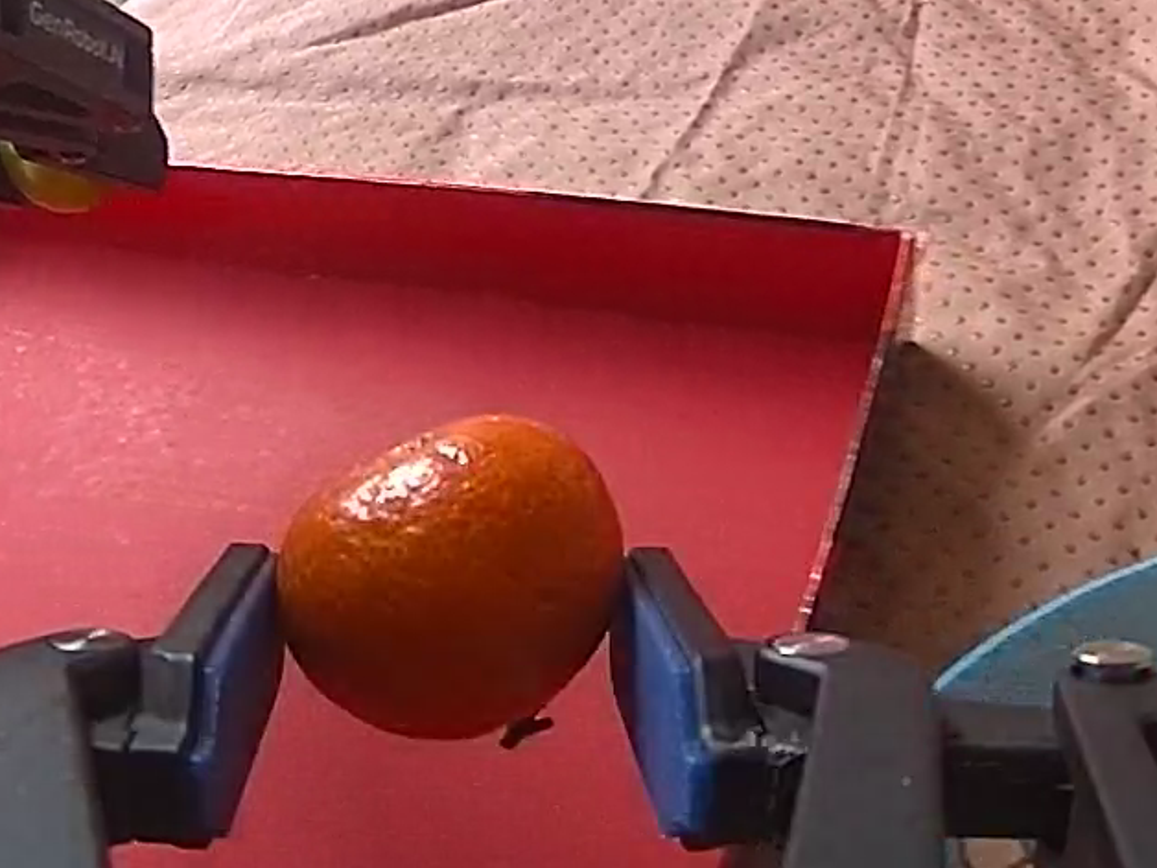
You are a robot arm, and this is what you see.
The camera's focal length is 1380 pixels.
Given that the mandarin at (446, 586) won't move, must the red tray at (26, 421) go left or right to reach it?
Right.

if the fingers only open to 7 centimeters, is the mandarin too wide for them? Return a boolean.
False

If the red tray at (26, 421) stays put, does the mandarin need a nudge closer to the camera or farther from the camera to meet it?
Farther.

